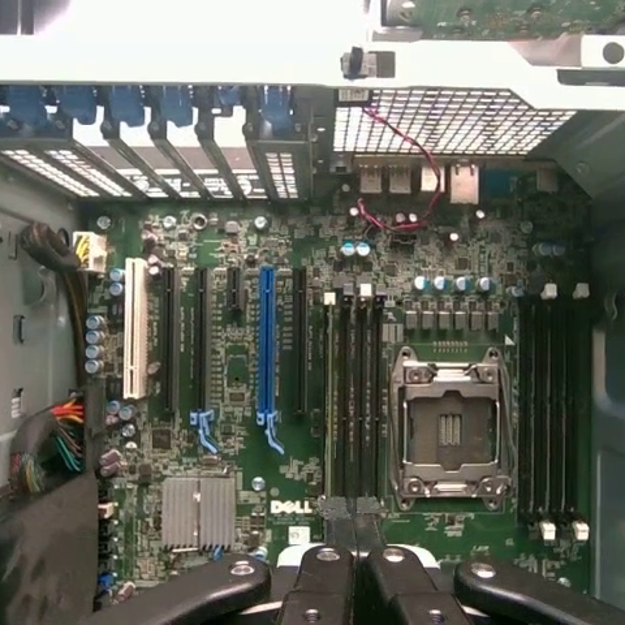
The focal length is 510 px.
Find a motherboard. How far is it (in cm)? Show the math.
Pixel: (294, 357)
Endpoints: (104, 380), (590, 380)
Size in pixels = 590 - 104 = 486 px
Actual size ≈ 31.2 cm
Depth = focal length * actual size / size in pixels = 510 * 31.2 / 486 = 32.7 cm
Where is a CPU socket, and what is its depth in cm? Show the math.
Pixel: (451, 422)
Endpoints: (450, 496), (452, 363)
Size in pixels = sqrt((452 - 450)^2 + (496 - 363)^2) = 133 px
Actual size ≈ 8.4 cm
Depth = focal length * actual size / size in pixels = 510 * 8.4 / 133 = 32.2 cm
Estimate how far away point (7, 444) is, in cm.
25.8
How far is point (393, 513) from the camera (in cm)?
32.8
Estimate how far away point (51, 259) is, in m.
0.269
